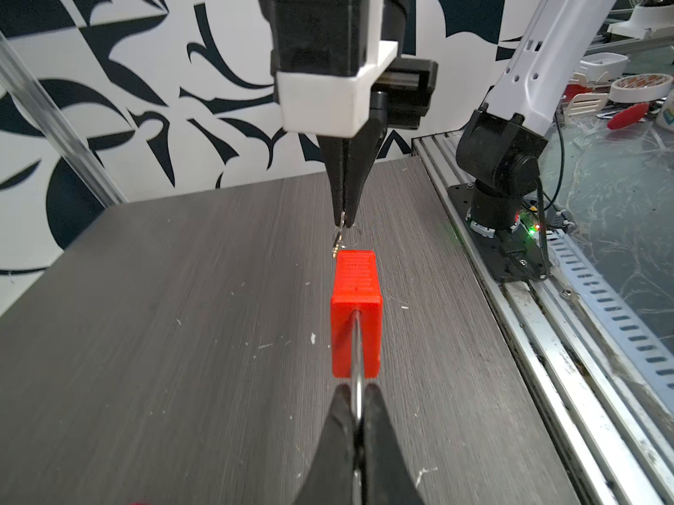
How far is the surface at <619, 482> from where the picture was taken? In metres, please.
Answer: Maybe 0.204 m.
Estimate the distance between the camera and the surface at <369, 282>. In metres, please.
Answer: Close to 0.119 m.
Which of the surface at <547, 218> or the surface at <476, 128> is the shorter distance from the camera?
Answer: The surface at <476, 128> is in front.
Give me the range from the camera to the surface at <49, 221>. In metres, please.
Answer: Depth: 0.592 m.
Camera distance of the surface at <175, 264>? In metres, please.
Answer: 0.484 m from the camera.
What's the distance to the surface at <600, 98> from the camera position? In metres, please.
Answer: The depth is 0.560 m.
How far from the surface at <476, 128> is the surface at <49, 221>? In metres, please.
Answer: It comes to 0.779 m.
